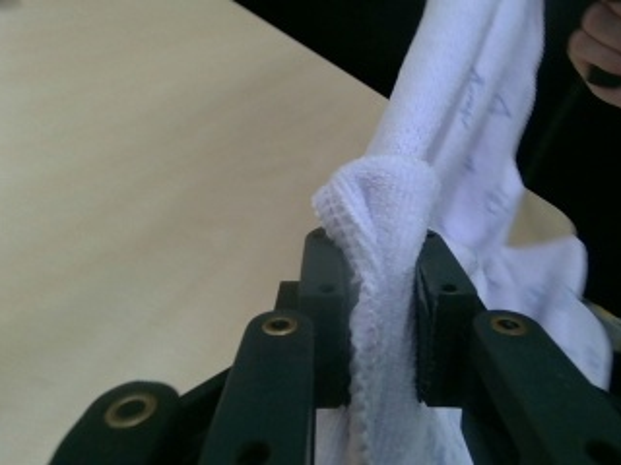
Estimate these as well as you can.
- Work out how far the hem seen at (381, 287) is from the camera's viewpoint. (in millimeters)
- 90 mm
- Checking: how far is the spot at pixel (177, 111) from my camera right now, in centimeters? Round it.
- 32 cm
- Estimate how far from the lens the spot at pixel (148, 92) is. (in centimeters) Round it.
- 32 cm
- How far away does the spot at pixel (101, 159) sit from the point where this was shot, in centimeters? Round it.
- 26 cm
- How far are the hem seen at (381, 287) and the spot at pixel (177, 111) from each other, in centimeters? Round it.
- 27 cm
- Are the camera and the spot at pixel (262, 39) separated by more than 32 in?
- no
